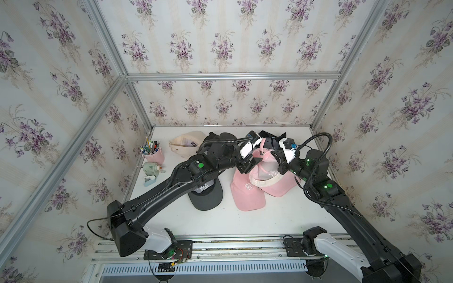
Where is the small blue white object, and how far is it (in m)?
(148, 180), 0.945 m
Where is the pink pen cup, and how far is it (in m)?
(151, 151), 0.990 m
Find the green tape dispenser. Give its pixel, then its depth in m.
(151, 169), 0.925 m
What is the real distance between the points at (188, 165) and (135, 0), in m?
0.762
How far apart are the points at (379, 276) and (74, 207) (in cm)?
97.3
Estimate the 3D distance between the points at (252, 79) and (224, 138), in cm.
66.7
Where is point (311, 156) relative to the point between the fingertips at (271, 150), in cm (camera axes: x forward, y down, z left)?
-18.3, 1.0, -8.1
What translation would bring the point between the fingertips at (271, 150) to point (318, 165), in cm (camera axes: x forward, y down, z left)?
-20.4, 3.8, -9.4
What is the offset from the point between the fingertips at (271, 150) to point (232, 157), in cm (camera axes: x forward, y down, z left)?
-18.3, 1.5, 17.5
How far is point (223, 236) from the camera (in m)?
0.795
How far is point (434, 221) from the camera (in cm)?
57.1
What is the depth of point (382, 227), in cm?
75.3
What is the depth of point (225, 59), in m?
0.941
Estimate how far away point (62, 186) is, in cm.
61.0
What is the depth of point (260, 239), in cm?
78.6
